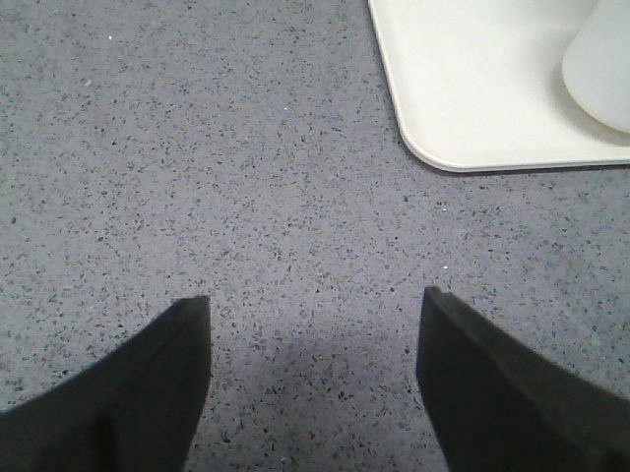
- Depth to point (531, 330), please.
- 0.256 m
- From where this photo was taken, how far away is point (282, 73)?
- 0.332 m
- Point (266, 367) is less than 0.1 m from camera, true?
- Nope
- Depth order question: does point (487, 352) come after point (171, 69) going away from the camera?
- Nope
